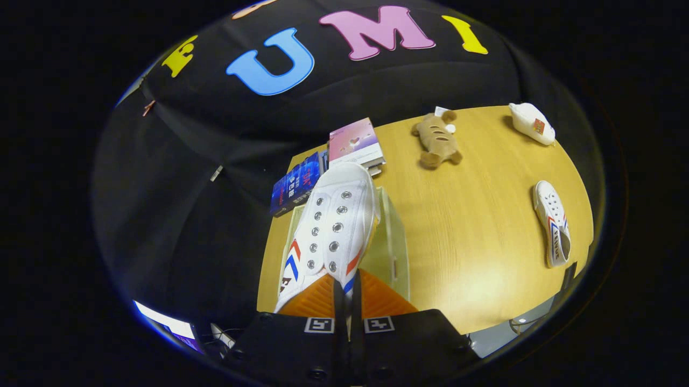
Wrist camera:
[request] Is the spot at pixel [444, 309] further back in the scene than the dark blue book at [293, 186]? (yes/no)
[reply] No.
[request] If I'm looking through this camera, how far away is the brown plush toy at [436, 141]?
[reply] 0.411 metres.
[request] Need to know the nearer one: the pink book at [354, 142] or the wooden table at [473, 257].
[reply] The wooden table.
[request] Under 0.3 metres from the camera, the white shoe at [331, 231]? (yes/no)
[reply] Yes.
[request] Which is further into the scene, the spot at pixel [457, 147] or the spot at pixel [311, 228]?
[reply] The spot at pixel [457, 147].
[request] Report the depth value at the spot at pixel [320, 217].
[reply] 0.154 metres.
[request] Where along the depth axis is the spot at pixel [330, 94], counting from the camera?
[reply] 0.564 metres.
